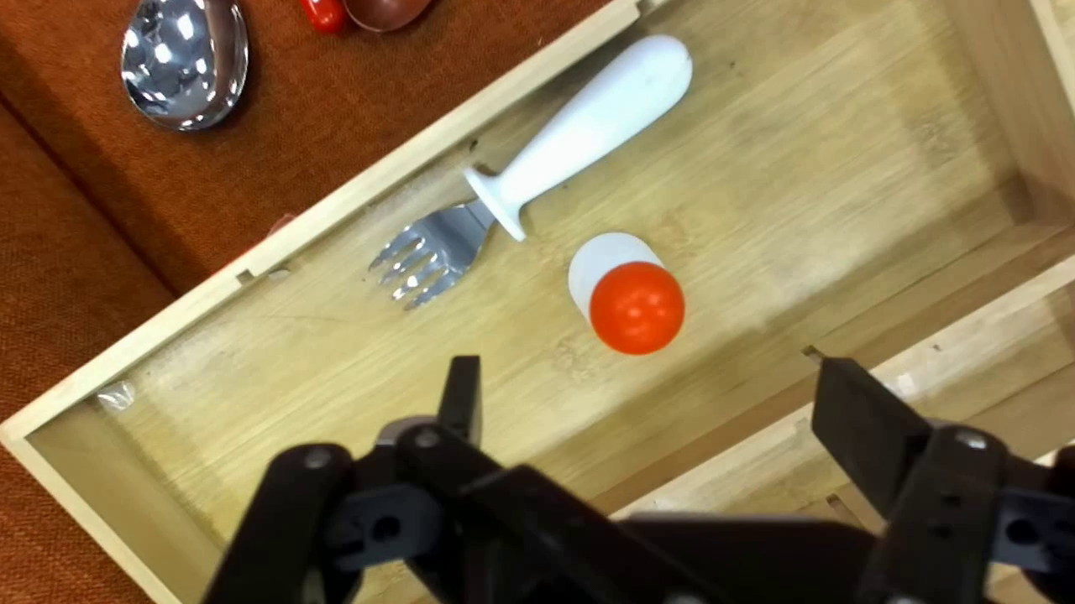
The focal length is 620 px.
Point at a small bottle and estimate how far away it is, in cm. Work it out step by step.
Location: (625, 290)
Endpoints: (589, 321), (663, 266)
Apparent size = sqrt((663 - 589)^2 + (321 - 266)^2) = 92 px
True size: about 2.8 cm
Distance from the camera = focal length * true size / apparent size = 620 * 2.8 / 92 = 18.9 cm
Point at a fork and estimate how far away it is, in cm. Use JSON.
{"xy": [636, 89], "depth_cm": 20.3}
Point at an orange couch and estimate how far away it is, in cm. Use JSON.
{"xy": [139, 202], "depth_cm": 36.4}
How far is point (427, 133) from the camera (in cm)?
19.4
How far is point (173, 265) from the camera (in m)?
0.377
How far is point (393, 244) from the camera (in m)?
0.230
